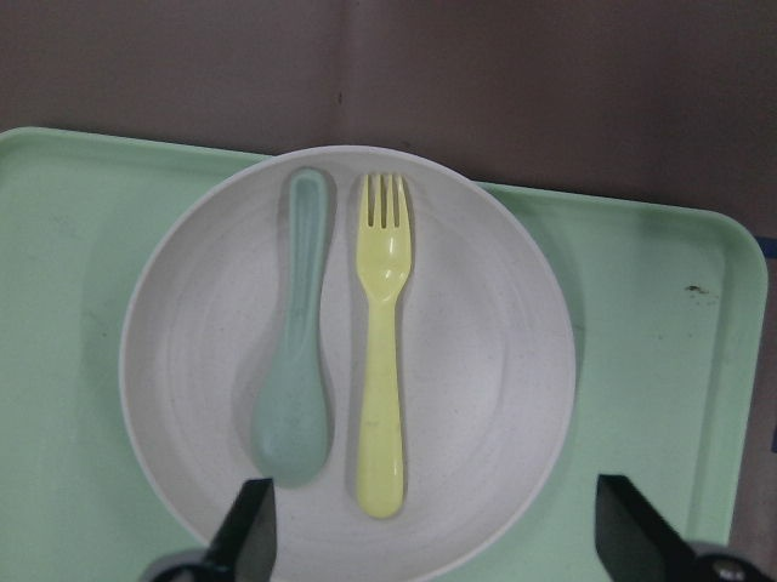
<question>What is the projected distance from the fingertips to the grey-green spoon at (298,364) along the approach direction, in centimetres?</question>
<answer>about 10.4 centimetres</answer>
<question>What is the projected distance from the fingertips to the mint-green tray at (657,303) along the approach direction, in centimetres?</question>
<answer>about 12.3 centimetres</answer>
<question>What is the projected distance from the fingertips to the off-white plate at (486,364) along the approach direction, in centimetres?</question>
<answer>about 11.3 centimetres</answer>
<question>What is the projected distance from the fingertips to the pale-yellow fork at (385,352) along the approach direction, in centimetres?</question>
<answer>about 10.4 centimetres</answer>
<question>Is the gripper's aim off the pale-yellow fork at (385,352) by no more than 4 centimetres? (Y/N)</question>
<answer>Y</answer>
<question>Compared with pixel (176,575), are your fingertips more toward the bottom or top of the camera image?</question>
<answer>top</answer>
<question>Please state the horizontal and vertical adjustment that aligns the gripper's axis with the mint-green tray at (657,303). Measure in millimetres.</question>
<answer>118 millimetres to the right, 40 millimetres up</answer>
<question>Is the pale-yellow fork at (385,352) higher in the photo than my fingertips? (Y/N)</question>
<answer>Y</answer>
